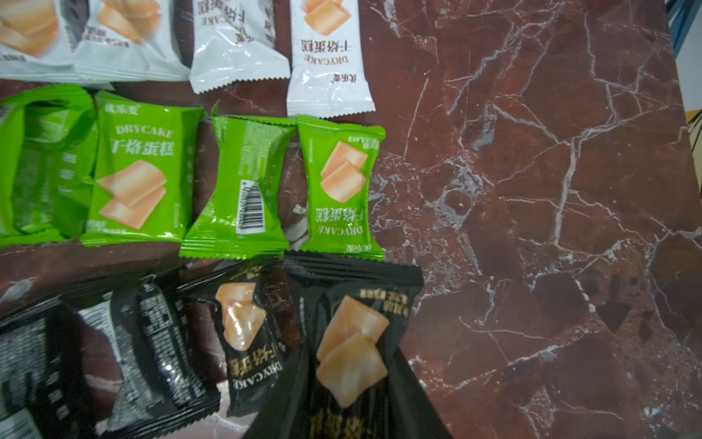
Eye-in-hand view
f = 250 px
How much greater is the camera distance to pixel 546,286 than to the black cookie packet at 351,342?
=> 0.104 m.
At what distance from the camera does pixel 208,23 appear?
=> 0.134 m.
Distance to pixel 595,123 exceeds distance to pixel 200,388 by how much?
=> 0.078 m.
If I'm looking through this camera, how far away is pixel 524,288?
=> 0.182 m.
What's the distance from my viewpoint to pixel 155,228?
=> 0.127 m.
